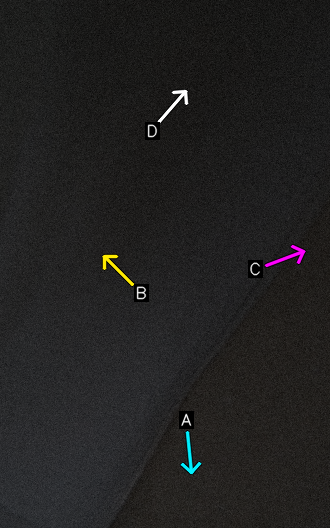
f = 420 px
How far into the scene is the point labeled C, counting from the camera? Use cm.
15.6 centimeters.

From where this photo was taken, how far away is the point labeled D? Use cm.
15.2 centimeters.

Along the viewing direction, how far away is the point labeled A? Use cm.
16.6 centimeters.

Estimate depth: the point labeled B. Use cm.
15.8 centimeters.

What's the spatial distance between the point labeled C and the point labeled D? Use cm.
6.5 centimeters.

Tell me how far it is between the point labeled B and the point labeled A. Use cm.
9.7 centimeters.

